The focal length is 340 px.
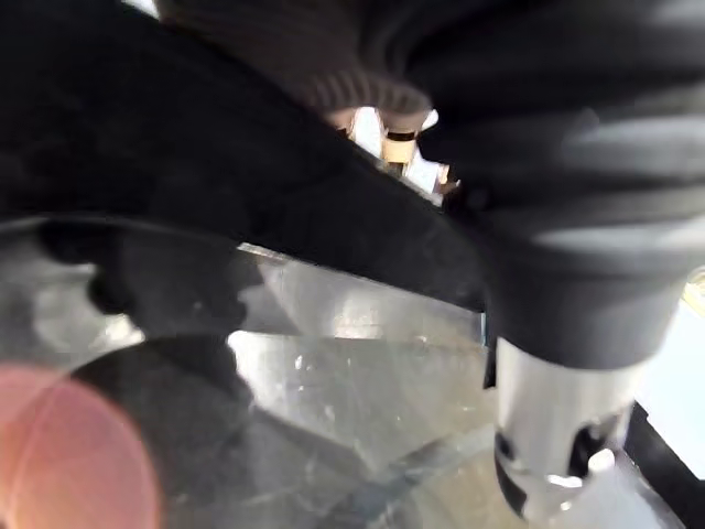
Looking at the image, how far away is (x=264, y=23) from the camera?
0.280ft

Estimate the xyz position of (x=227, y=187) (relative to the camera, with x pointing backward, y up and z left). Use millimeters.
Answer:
(-133, 37, 51)

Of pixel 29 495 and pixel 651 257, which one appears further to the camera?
pixel 29 495

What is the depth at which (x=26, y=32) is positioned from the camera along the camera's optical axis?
79mm

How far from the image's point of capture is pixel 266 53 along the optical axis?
0.088 metres

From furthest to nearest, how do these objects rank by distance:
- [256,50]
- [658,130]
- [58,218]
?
[58,218]
[256,50]
[658,130]

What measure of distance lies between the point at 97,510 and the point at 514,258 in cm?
14.3

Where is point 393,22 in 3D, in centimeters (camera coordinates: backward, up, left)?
(-7.6, 5.7, -0.7)

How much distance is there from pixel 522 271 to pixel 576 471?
0.191ft

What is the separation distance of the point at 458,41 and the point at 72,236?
0.151 metres

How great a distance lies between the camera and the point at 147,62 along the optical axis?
92mm

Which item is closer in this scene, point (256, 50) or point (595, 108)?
point (595, 108)

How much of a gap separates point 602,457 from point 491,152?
0.259 ft

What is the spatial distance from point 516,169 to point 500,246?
0.016 m

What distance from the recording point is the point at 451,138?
7.3 cm

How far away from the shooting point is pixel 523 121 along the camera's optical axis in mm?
66

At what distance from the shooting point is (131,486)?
11.6 cm

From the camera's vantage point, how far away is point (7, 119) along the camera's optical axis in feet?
0.315

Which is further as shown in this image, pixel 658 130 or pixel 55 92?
pixel 55 92

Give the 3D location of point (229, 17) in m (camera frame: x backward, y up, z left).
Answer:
(-0.089, 0.069, 0.034)

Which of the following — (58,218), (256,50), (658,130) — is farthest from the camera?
(58,218)

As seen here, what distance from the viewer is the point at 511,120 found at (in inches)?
2.64
